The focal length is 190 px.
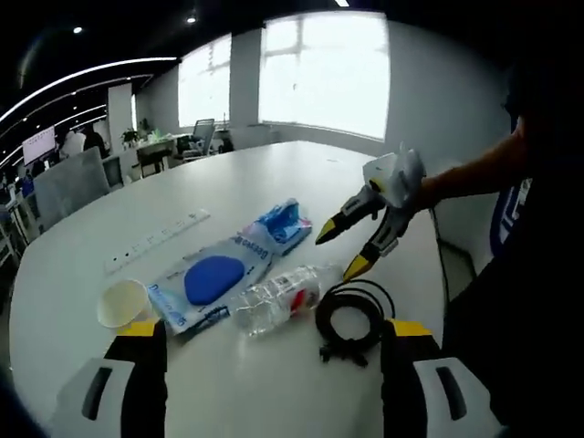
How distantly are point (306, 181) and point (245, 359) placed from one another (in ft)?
1.494

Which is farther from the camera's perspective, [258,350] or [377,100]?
[377,100]

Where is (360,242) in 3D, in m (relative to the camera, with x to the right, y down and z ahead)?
(0.136, 0.020, 0.332)

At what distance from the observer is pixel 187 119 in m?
2.588

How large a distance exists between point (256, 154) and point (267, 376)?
0.740 m

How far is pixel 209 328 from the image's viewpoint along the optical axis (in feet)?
0.725

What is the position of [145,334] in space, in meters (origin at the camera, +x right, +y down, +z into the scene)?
(-0.073, 0.054, 0.070)

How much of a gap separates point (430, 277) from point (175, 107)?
392.1 centimetres

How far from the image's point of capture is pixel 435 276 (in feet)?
0.842

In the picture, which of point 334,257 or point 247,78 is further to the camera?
point 247,78

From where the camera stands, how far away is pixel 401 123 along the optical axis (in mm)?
1310

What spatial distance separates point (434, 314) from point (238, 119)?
277.8cm

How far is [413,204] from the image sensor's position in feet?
0.664

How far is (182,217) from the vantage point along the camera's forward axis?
422 millimetres

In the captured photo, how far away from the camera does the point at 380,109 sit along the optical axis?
4.848ft

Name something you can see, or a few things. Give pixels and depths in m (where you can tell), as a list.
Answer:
- coiled black cable (354, 315)
- paper cup (121, 302)
- blue packet (282, 224): 0.364 m
- clear plastic bottle (275, 302)
- white power strip (155, 242): 0.359 m
- white table (275, 169): 0.598 m

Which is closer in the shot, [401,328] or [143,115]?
[401,328]

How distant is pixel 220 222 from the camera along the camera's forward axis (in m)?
0.398
